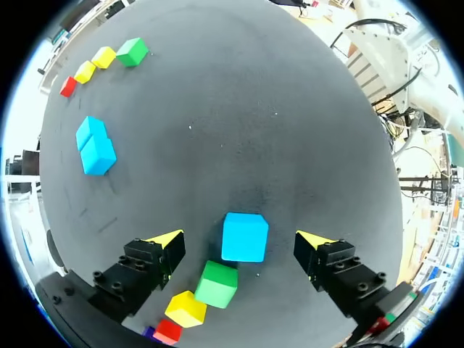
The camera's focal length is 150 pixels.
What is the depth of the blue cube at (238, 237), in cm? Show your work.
Physical size: about 2.9 cm
Endpoints: (222, 236), (266, 239)
Size in pixels = sqrt((266 - 222)^2 + (239 - 236)^2) = 44 px
Depth = focal length * physical size / size in pixels = 150 * 2.9 / 44 = 9.9 cm
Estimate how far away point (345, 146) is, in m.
0.127
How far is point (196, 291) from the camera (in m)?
0.095
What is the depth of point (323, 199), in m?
0.126
